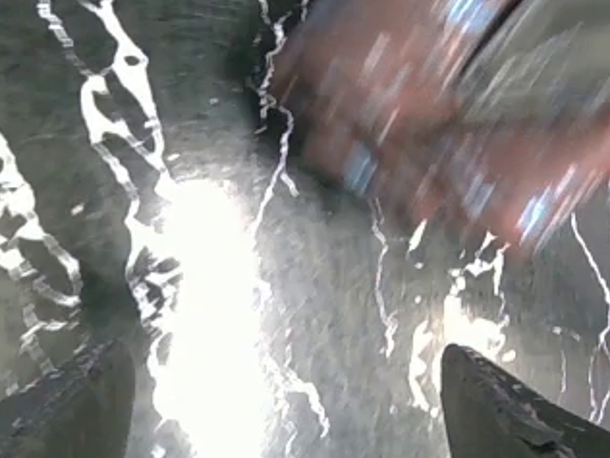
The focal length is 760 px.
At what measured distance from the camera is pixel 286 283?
0.30m

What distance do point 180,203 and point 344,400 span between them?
0.344 ft

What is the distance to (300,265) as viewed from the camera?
300 mm

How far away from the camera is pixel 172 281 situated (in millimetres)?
284

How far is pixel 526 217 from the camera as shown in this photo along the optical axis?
0.782ft

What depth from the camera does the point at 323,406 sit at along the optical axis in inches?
12.02

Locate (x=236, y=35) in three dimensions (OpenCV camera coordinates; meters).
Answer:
(-0.026, -0.073, 0.288)

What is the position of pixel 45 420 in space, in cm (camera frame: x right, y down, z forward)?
(-3.4, 2.5, 9.6)

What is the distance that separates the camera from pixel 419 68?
0.23 metres

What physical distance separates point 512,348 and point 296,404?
102 mm

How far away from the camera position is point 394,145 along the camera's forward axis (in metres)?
0.24

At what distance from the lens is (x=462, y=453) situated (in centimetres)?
13.1

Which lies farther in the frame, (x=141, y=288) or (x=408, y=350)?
(x=408, y=350)

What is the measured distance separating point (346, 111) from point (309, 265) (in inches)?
3.31

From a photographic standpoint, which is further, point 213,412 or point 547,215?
point 213,412

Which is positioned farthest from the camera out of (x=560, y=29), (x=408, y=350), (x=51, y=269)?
(x=408, y=350)

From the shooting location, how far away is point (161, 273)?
0.926 feet

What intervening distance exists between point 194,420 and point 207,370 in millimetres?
20

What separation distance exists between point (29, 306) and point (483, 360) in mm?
188

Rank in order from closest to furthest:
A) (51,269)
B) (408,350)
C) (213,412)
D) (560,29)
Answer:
(560,29) < (51,269) < (213,412) < (408,350)

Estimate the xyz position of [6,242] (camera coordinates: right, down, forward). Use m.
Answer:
(-0.105, 0.005, 0.264)

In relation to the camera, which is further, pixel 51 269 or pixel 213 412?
pixel 213 412

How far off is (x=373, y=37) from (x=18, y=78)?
12.6cm
